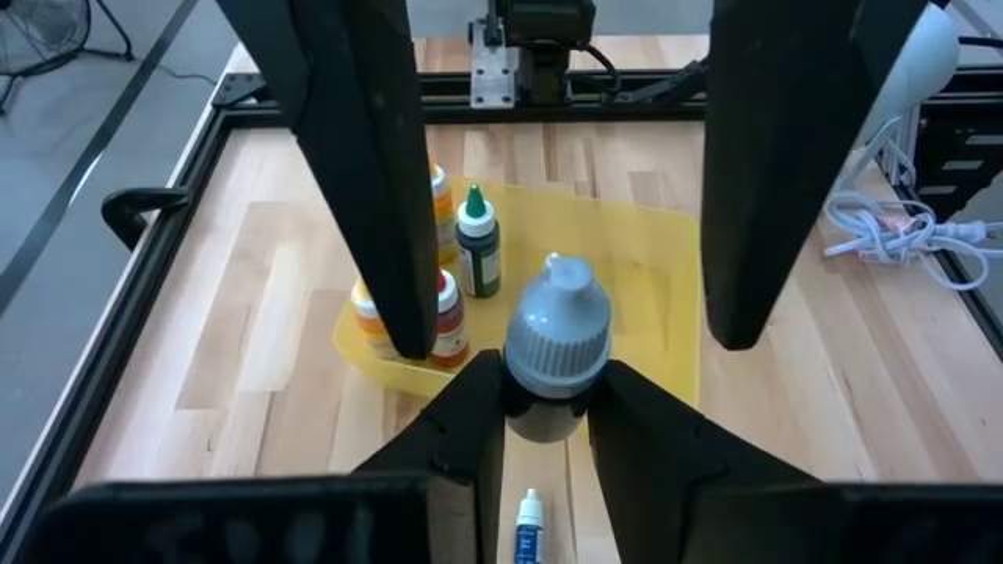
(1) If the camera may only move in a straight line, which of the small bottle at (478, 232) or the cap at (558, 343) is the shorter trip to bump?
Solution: the cap
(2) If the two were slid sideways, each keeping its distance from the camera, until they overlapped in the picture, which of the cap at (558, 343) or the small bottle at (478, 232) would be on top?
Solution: the cap
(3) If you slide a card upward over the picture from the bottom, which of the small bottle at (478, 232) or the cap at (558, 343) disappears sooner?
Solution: the cap
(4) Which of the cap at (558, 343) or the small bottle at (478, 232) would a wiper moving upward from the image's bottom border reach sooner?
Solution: the cap
